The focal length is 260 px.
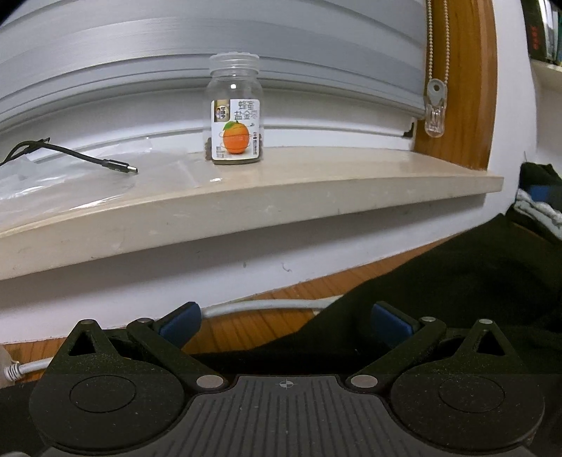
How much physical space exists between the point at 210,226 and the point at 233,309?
8.8cm

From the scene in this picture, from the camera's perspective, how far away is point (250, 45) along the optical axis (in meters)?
0.19

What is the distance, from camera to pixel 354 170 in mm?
193

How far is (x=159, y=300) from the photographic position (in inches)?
7.27

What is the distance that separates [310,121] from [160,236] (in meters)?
0.23

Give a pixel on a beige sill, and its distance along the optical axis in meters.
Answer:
(316, 183), 0.161 meters

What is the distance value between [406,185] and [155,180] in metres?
0.19

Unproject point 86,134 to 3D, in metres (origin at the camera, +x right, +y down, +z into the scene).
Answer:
(-0.180, -0.095, 0.169)

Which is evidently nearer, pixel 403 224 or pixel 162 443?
pixel 162 443

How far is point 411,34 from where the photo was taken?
0.26 metres

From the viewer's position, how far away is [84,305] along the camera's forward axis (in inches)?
6.05

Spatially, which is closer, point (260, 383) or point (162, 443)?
point (162, 443)

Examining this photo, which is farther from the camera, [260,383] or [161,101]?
[161,101]

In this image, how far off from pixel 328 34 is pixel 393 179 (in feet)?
0.60

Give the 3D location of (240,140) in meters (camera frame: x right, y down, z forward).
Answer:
(-0.034, -0.072, 0.178)

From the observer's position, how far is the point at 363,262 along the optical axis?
0.28 m

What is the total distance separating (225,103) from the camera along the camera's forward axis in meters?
0.17

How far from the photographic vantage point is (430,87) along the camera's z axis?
295mm
